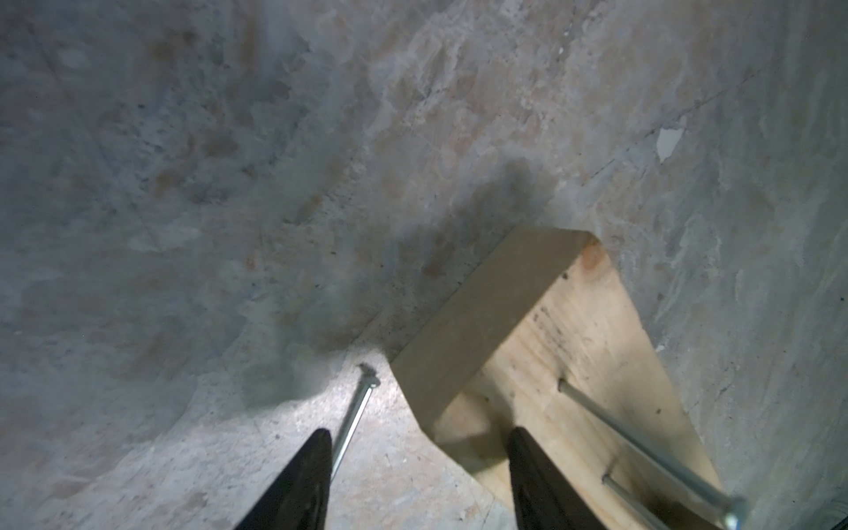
Lateral offset direction of the loose nail at (x=350, y=419) relative to the TCP: left or right?
Answer: Left
Depth reading at the loose nail at (x=350, y=419) (mm)?
Answer: 118mm
